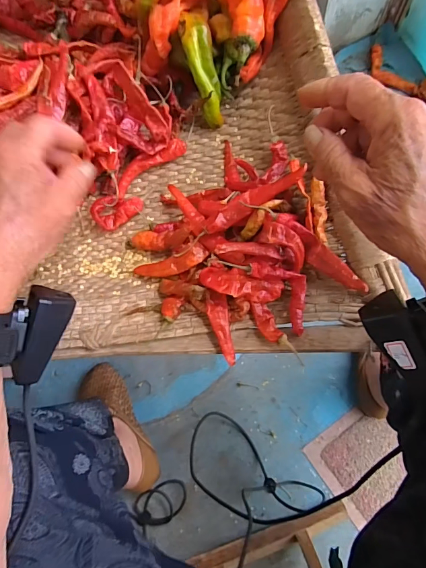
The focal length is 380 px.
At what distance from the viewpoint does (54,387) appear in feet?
2.443

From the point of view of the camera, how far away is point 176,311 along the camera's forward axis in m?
0.335

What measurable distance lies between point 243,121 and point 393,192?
0.256 m

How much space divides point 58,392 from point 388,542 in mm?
610

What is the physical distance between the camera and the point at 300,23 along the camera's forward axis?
35.1 cm

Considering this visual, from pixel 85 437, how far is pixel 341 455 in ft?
1.541

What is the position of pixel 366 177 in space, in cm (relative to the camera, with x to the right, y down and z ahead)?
(8.8, -6.1, 20.8)

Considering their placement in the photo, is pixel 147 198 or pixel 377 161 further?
pixel 147 198

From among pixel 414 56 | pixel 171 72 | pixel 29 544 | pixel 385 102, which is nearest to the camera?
pixel 385 102

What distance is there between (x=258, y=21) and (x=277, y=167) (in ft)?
0.437

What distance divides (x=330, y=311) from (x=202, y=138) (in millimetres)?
237

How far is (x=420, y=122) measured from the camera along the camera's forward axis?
190 mm

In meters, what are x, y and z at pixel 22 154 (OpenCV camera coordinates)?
(-0.122, -0.084, 0.255)

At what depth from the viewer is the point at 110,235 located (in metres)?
0.400

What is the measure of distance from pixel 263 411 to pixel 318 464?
135mm

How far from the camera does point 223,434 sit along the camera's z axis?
71.0cm

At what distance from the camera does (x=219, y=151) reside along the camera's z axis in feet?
1.357

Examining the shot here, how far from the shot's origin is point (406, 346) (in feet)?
0.776

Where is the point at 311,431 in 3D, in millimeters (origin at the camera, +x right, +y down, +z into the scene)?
(188, 276, 695)

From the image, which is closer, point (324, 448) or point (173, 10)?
point (173, 10)

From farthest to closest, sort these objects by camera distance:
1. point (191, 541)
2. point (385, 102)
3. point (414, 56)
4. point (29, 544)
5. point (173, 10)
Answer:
point (414, 56)
point (191, 541)
point (173, 10)
point (29, 544)
point (385, 102)

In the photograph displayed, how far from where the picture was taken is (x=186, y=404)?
0.724 metres

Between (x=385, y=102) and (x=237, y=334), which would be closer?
(x=385, y=102)
